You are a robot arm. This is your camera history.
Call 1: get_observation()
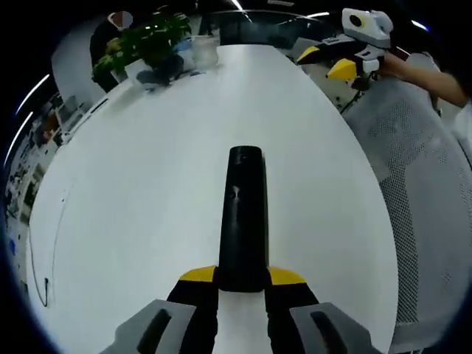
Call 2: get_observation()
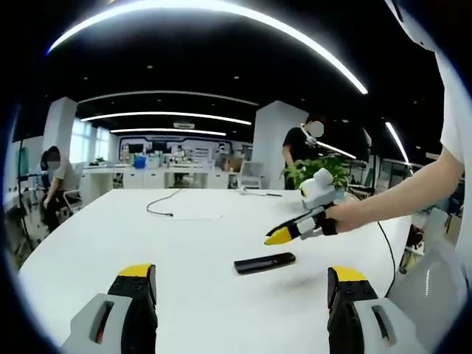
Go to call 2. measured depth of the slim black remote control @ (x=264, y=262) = 12.9 in.
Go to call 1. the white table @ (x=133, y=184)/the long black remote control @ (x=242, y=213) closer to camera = The long black remote control.
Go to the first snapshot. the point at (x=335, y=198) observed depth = 6.3 in.
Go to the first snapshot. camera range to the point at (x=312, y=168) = 7.2 in.
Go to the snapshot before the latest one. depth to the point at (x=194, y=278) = 3.3 in.
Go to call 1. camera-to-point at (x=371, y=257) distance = 4.8 in.
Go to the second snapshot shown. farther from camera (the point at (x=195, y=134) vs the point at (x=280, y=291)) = The point at (x=195, y=134).
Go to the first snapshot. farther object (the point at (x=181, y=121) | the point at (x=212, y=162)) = The point at (x=181, y=121).
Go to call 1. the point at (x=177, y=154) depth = 7.9 in.
